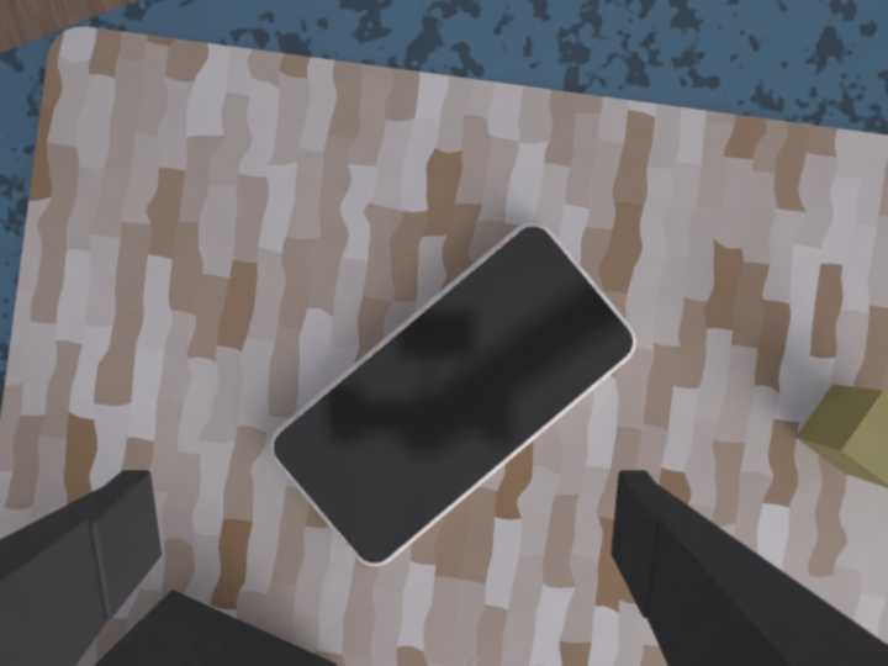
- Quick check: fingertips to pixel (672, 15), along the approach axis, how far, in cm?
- 14.0 cm
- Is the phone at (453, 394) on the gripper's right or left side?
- right
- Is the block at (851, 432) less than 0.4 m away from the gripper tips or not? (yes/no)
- yes
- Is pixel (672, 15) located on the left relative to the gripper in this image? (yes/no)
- no
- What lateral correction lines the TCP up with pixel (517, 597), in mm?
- 43 mm right
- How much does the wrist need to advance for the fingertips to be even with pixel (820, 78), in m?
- 0.135 m
